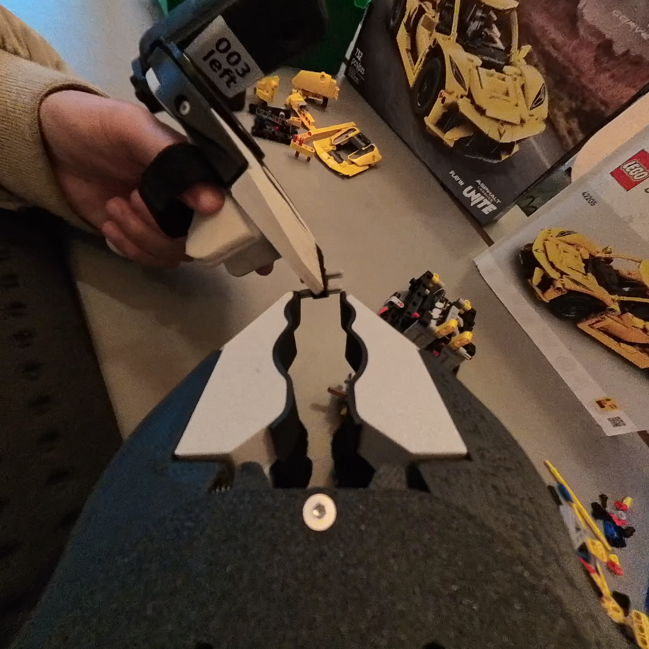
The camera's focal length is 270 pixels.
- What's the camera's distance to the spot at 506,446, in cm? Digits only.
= 6.4
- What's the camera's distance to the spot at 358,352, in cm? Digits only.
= 9.9
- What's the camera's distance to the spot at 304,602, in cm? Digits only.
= 4.0
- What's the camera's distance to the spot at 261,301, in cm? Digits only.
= 24.9
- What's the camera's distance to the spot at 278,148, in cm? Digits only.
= 35.3
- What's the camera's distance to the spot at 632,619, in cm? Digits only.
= 23.2
